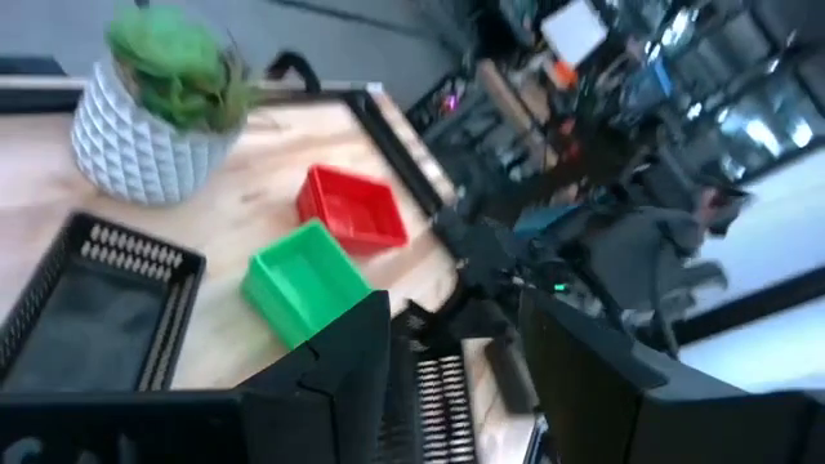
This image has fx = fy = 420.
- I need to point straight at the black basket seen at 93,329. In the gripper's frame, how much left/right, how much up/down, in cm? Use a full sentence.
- In the gripper frame, pointing the fingers straight at the black basket seen at 93,329 calls for a shift of 29.2 cm to the left and 14.3 cm down.
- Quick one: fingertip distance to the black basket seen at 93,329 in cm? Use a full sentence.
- The separation between the fingertips and the black basket seen at 93,329 measures 38.8 cm.
